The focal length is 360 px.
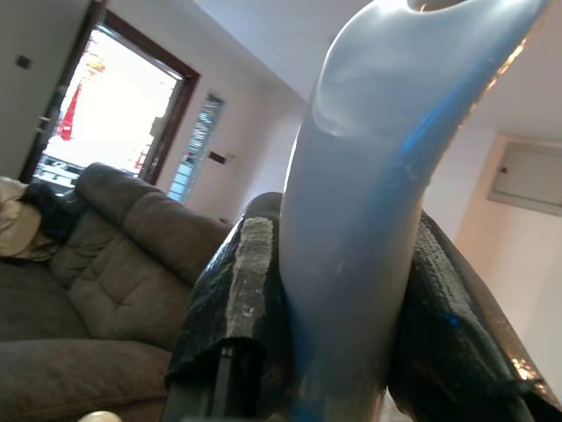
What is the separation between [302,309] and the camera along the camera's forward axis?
0.193ft

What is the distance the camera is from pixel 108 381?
82.1 centimetres

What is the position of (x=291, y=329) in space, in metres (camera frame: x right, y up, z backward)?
(0.002, -0.021, -0.061)

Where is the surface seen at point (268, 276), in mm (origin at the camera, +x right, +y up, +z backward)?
(-2, -11, -59)

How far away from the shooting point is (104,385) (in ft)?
2.670

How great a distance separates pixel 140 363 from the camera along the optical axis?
35.22 inches

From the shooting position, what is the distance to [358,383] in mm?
62

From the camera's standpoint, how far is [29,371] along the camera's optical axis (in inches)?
30.24

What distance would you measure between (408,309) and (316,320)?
0.050ft

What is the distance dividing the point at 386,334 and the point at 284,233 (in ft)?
0.079

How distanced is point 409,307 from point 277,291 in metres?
0.022

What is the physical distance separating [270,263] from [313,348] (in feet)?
0.053

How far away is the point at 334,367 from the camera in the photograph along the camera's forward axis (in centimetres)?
6.1

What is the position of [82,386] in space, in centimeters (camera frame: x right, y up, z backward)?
(-43.6, -39.3, -78.9)

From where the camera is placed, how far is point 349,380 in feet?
0.203

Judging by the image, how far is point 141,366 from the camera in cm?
89.0
